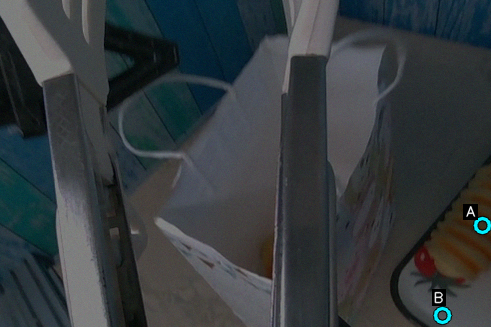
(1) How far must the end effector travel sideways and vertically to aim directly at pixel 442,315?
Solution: right 25.2 cm, down 24.5 cm
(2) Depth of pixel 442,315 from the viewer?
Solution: approximately 41.5 cm
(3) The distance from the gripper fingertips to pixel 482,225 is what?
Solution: approximately 42.9 cm
